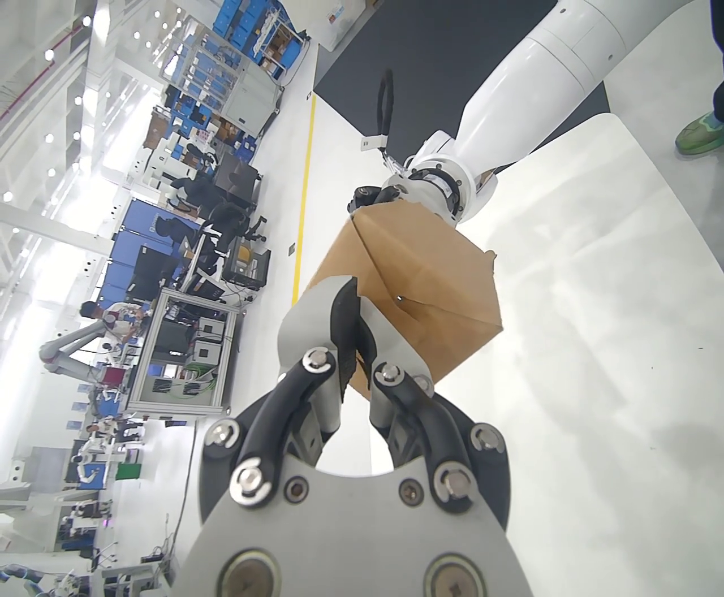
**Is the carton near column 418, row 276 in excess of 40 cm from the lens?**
No

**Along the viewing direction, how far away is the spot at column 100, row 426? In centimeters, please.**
590.9

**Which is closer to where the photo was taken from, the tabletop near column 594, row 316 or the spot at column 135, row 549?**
tabletop near column 594, row 316

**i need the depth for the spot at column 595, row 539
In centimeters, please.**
29.5

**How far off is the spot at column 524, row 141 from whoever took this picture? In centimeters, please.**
26.3

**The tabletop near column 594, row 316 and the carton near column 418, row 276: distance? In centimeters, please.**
37.0

